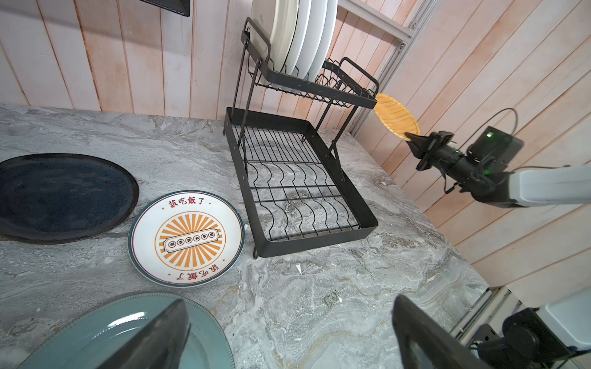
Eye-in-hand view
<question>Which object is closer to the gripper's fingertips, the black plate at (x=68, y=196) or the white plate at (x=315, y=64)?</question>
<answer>white plate</answer>
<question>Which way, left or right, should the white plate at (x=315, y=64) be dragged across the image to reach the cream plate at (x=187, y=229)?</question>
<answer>left</answer>
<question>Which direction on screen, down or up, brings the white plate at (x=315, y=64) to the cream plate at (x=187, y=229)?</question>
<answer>down</answer>
